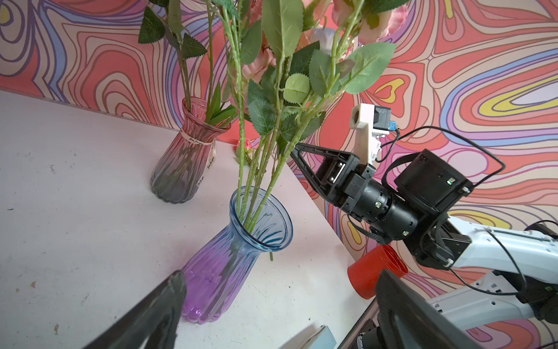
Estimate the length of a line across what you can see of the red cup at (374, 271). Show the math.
Actual size ≈ 18.0 cm
Endpoints: (353, 286), (398, 255)
Apparent size = √((398 - 353)² + (286 - 255)²) = 55 px
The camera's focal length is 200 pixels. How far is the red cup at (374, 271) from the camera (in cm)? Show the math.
Depth = focal length × actual size / apparent size = 200 × 18.0 / 55 = 65.5 cm
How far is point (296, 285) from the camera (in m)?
0.505
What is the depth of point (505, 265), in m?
0.307
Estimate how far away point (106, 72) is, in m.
0.501
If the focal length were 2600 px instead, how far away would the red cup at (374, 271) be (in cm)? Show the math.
Depth = focal length × actual size / apparent size = 2600 × 18.0 / 55 = 850.9 cm
